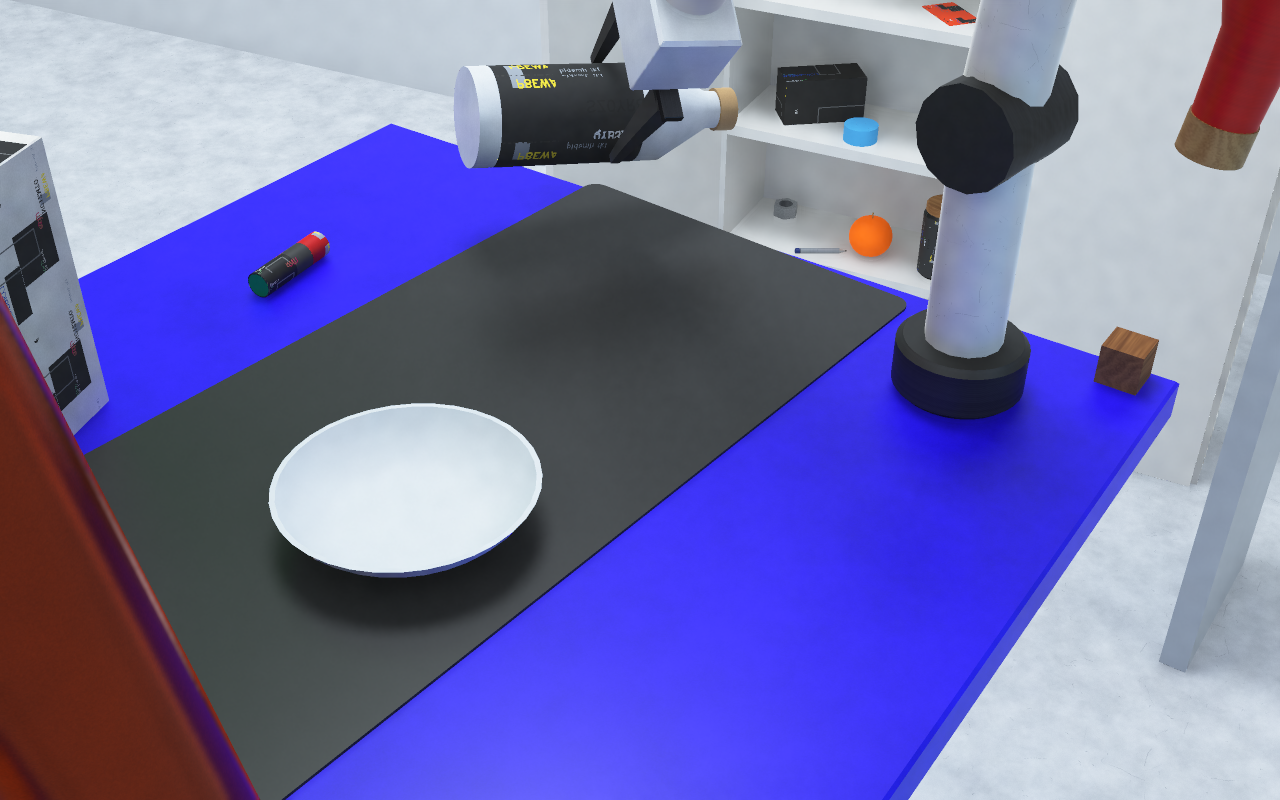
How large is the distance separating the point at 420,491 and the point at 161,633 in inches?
18.83

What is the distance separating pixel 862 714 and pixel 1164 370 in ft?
5.571

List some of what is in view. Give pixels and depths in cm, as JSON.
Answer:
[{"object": "bowl", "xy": [405, 489], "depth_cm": 78.6}, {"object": "bottle", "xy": [567, 114], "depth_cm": 95.8}]

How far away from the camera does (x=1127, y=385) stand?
2.856 feet

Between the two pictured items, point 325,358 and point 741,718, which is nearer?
point 741,718

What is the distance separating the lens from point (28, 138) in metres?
0.761

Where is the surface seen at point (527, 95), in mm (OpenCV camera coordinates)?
(-74, -200, 949)

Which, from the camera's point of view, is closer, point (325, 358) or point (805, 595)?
point (805, 595)

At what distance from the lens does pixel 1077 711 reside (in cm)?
190.1

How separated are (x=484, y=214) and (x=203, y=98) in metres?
2.702

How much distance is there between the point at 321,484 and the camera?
77.7 cm

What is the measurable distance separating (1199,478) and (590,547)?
1805 mm

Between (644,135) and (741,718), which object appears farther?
(644,135)

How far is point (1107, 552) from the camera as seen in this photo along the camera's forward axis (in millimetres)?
2159

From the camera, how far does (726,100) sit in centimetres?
102.0

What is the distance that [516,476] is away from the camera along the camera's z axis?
77.6 centimetres

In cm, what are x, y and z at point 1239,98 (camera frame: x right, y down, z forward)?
(24.7, -12.4, 59.4)

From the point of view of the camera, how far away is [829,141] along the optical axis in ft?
7.509
